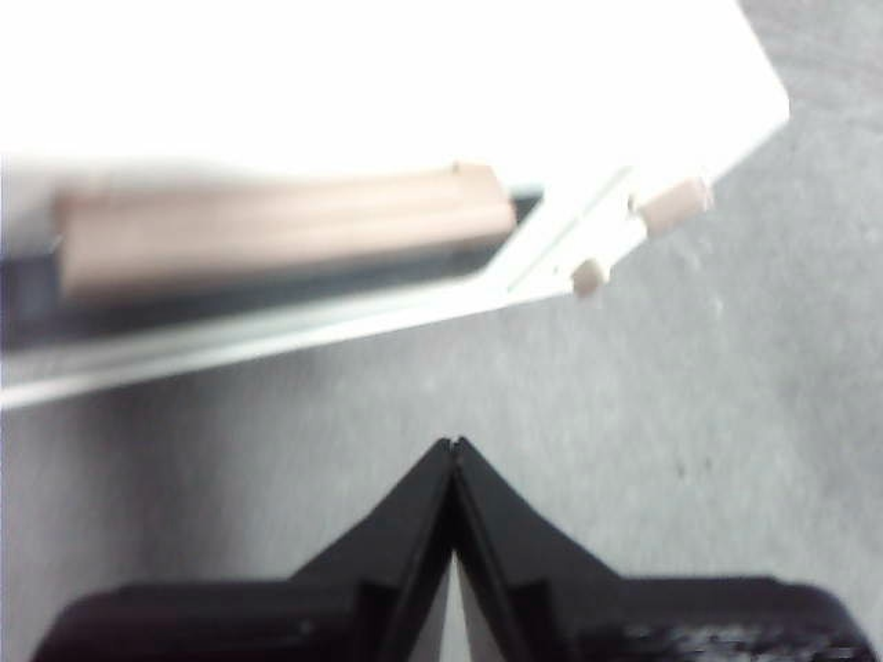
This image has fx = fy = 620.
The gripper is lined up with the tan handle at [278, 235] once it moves 2.0 inches left and 1.3 inches up.
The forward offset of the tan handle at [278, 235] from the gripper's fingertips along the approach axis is 2.7 inches.
